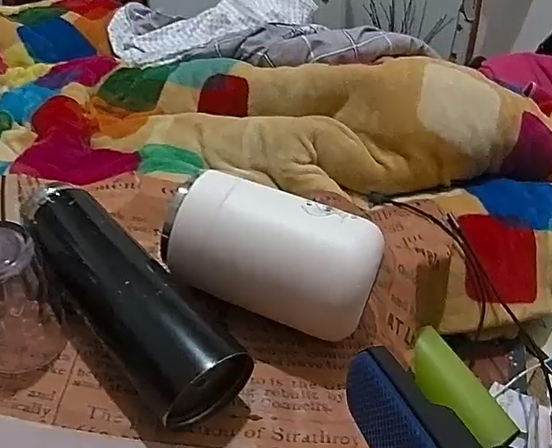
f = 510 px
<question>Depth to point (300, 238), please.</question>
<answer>310 mm</answer>
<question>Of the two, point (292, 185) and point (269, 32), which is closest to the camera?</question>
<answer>Point (292, 185)</answer>
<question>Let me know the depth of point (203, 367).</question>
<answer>253 mm</answer>
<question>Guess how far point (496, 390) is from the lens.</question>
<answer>527 mm</answer>
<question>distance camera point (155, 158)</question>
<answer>667 mm</answer>
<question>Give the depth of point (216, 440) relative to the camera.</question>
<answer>282 mm</answer>
